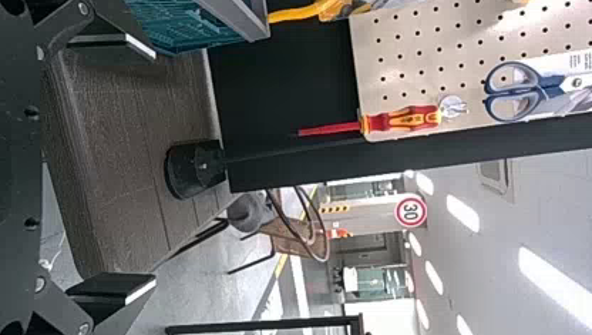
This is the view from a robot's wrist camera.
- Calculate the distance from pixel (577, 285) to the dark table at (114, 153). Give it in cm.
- 338 cm.
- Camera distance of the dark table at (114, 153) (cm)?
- 34 cm.
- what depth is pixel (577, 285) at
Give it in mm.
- 2443 mm.
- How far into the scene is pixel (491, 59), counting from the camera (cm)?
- 45 cm.
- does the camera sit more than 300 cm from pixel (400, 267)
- Yes.
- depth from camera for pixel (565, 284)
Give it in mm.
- 2557 mm.
